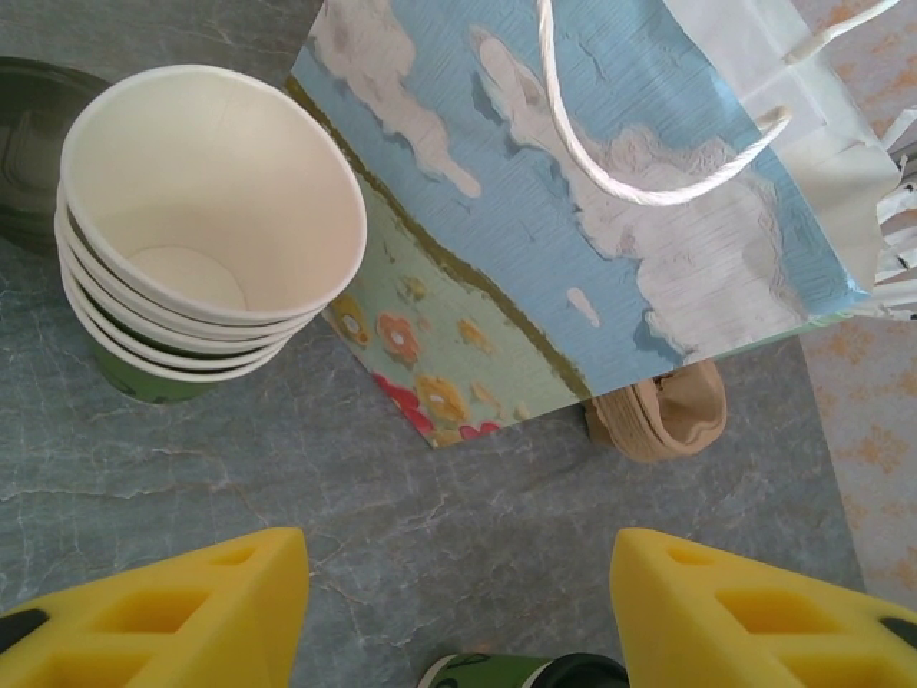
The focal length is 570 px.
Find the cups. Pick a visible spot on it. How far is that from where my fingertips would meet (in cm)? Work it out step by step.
Where the fingertips would meet: at (458, 553), depth ≈ 9.4 cm
Cups: at (201, 215), depth ≈ 24.2 cm
Forward = object depth − fingertip depth = 24.2 − 9.4 = 14.8 cm
Right of the fingertips ≈ -10.9 cm
Down from the fingertips ≈ -9.1 cm
Distance = √(forward² + right² + down²) = √(14.8² + (-10.9)² + (-9.1)²) = 20.5 cm
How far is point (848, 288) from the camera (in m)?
0.174
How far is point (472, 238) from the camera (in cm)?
25.1
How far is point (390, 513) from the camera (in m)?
0.354
